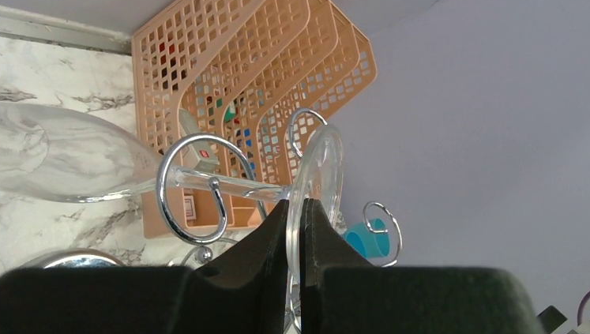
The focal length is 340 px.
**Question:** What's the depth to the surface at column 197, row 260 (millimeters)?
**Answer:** ~525 mm

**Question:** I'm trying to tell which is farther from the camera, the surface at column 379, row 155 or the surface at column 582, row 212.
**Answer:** the surface at column 379, row 155

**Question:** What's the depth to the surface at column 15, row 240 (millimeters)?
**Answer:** ~365 mm

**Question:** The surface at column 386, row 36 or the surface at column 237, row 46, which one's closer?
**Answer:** the surface at column 237, row 46

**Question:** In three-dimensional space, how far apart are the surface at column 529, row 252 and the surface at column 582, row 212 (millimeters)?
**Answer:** ~144 mm

